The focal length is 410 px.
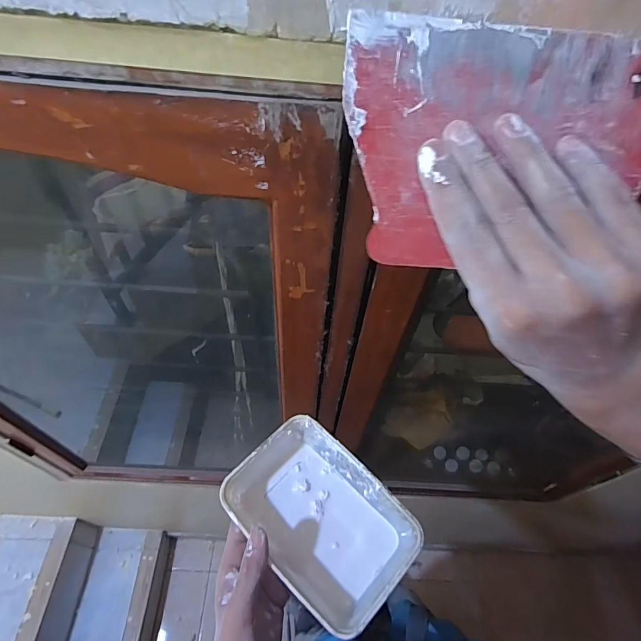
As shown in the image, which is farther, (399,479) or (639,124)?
(399,479)

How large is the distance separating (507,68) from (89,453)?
6.752 feet

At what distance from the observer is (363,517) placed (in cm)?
41.4

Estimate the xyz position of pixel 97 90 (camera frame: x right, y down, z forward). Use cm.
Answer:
(-13.7, -14.2, 25.4)

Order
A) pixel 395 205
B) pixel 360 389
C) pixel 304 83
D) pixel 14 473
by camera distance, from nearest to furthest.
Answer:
pixel 395 205 → pixel 304 83 → pixel 360 389 → pixel 14 473

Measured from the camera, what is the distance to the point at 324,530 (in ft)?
1.336

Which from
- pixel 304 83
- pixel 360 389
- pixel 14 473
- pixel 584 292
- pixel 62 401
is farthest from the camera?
pixel 62 401

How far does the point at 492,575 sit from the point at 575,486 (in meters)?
1.279

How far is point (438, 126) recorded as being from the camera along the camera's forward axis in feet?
0.710

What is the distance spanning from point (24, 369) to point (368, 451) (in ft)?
5.122

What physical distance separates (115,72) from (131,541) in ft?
6.800

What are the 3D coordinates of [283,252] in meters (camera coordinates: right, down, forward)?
(-0.033, -0.062, 0.369)

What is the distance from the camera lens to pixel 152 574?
177.8cm

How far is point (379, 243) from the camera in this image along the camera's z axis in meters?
0.213

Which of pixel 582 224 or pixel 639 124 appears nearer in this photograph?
pixel 582 224

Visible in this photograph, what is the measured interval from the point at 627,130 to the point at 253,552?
0.394m

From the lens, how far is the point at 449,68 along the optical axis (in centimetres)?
21.7

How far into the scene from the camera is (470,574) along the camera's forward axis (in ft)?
6.354

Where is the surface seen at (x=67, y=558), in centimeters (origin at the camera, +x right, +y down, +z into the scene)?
(-100.4, 94.5, 163.4)

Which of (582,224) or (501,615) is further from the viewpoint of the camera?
(501,615)

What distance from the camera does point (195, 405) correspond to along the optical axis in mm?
2125

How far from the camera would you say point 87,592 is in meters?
1.737

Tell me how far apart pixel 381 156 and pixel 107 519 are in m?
2.244
